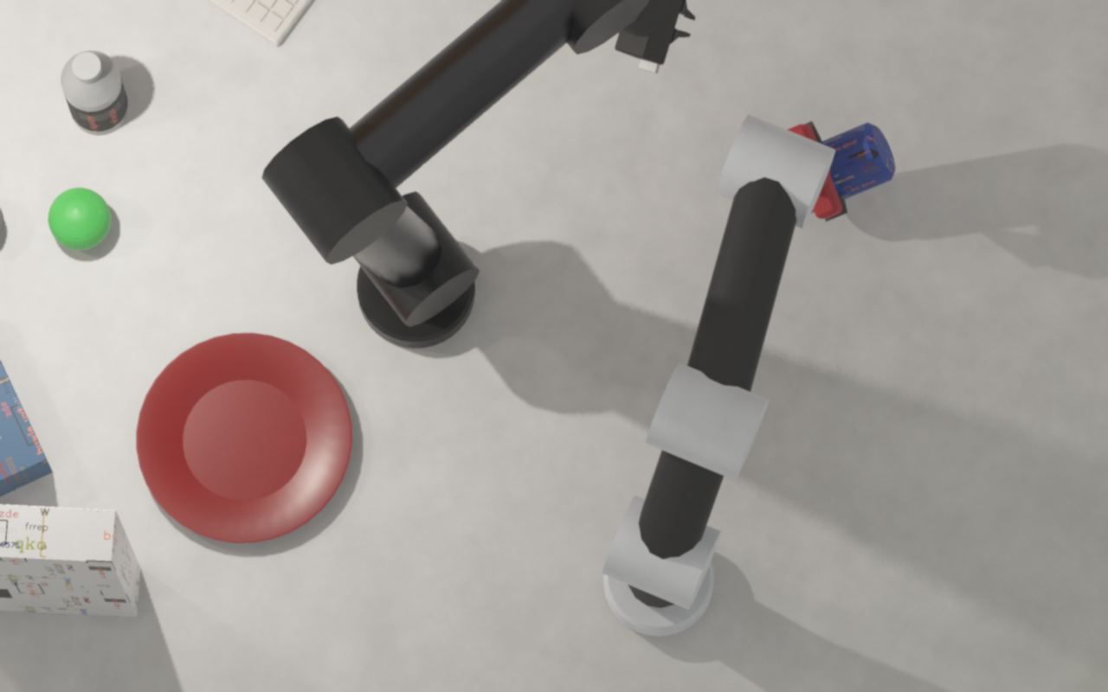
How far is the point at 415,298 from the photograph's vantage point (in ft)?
15.448

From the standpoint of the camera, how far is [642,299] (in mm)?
4887

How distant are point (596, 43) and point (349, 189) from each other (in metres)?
0.344

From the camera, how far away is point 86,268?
16.057 ft

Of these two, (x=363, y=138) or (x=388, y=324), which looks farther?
(x=388, y=324)

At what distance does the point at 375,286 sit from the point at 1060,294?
0.728m

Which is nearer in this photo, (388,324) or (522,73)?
(522,73)

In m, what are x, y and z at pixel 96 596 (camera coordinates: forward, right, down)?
(4.701, -0.468, 0.256)

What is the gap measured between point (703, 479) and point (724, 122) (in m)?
0.554

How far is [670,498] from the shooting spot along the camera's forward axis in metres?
4.553

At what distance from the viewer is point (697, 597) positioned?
477.2 cm

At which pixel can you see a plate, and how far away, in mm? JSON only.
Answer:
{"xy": [243, 438], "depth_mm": 4845}

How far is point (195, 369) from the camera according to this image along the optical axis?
15.927ft

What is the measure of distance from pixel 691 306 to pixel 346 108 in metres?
0.429

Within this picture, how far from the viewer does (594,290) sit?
488.9 centimetres

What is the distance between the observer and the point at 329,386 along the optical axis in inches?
190.83

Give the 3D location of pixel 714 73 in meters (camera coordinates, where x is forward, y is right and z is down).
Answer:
(4.949, 0.173, -0.294)
